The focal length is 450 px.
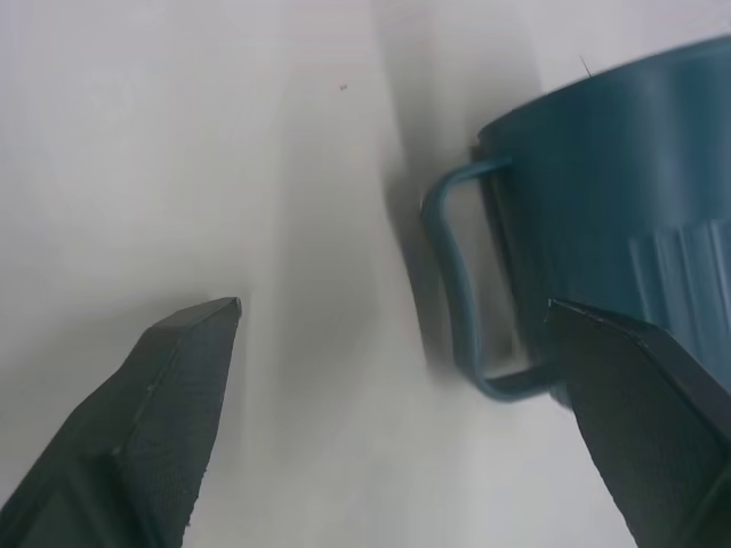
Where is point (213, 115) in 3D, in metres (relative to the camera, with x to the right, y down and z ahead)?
(-0.039, -0.041, 0.115)

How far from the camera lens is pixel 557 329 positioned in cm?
9.6

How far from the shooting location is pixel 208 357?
8.2cm

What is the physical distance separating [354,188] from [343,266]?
0.079 feet

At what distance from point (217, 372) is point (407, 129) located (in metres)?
0.099

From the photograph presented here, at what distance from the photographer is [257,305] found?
0.117 metres

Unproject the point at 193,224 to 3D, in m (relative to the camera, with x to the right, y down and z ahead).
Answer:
(-0.042, -0.013, 0.110)

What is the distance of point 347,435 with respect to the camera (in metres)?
0.128

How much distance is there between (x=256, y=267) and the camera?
0.385 ft

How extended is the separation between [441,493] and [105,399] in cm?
11.4

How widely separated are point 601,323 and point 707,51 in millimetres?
81

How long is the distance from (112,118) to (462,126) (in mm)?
109

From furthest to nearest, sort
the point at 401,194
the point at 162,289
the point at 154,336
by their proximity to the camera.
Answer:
the point at 401,194, the point at 162,289, the point at 154,336

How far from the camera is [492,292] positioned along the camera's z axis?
159 millimetres

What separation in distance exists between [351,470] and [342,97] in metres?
0.110

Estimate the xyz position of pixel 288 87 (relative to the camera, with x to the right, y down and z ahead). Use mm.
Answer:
(-22, -53, 127)

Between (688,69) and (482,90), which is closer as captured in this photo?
(688,69)

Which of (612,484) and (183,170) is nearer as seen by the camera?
(612,484)

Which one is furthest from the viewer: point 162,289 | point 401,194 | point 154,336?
point 401,194

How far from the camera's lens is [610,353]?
0.251 ft

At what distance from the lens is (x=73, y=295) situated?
95 mm

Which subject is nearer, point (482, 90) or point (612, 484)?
point (612, 484)

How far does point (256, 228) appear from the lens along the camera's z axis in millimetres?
118
